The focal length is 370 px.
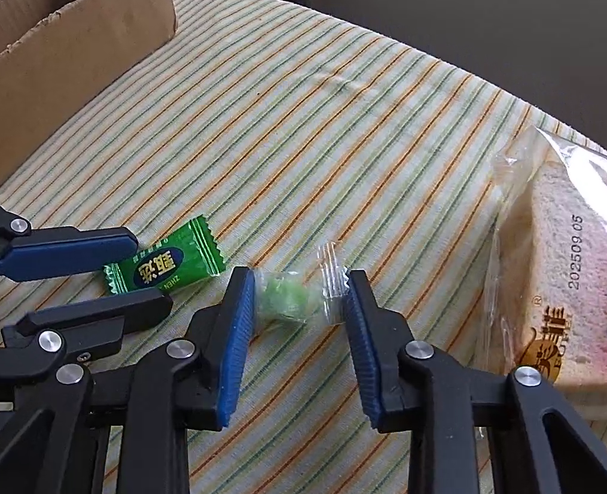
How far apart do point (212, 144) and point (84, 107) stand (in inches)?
3.70

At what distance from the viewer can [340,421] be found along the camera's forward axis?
112 millimetres

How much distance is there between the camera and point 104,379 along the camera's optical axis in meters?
0.07

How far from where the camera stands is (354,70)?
0.17 metres

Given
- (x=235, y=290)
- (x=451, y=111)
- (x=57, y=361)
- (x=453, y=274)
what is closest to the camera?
(x=57, y=361)

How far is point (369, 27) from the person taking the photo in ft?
2.05

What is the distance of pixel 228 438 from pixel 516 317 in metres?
0.10

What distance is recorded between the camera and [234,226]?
0.14 meters

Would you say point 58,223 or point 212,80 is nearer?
point 58,223

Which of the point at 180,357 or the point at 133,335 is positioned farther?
the point at 133,335

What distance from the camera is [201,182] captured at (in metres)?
0.15

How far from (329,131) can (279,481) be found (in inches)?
5.58

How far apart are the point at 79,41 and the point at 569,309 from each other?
23.5cm

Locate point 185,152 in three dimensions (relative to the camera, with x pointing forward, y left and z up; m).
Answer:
(0.159, 0.054, 0.042)

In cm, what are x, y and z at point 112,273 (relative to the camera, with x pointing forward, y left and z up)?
(13.1, 7.4, -1.3)

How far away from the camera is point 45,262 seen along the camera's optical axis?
10.9 cm

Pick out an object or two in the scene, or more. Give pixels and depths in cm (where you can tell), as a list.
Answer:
- clear wrapper [287,296]
- green packet [167,269]: 12.9 cm

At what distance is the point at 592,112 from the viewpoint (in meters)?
0.45
